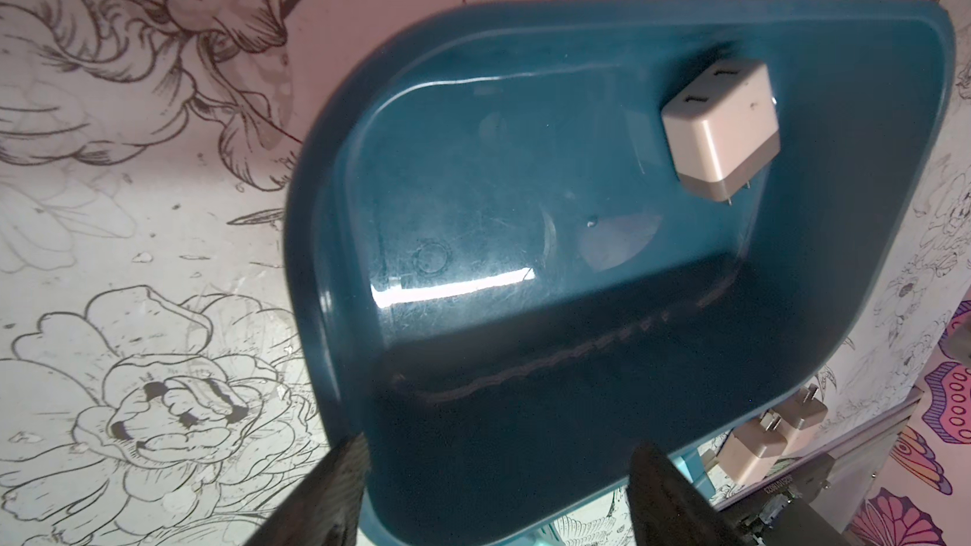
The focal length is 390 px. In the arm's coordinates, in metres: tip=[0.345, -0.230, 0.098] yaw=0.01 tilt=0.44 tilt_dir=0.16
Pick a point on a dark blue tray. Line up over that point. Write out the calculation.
Dark blue tray: pixel (543, 310)
Where the gripper would land: (418, 296)
Offset right in the image ≈ 0.060 m
Offset up in the image ≈ -0.022 m
Image right, in the arm's axes = (cos(yaw), sin(yaw)) = (cos(0.01), sin(0.01)) = (1.000, 0.010)
Image up, in the arm's axes = (-sin(yaw), cos(yaw)) = (-0.010, 1.000)
Move = offset right × image right + offset up × image up = 0.060 × (1.000, 0.010) + (-0.022) × (-0.010, 1.000) = (0.060, -0.021) m
Goal = tip + move = (0.345, -0.230) + (0.060, -0.021) = (0.405, -0.251) m
Distance to move = √(0.060² + (-0.021)²) = 0.064 m
Lined up before the move (within 0.02 m)? 0.064 ≥ 0.02, so no
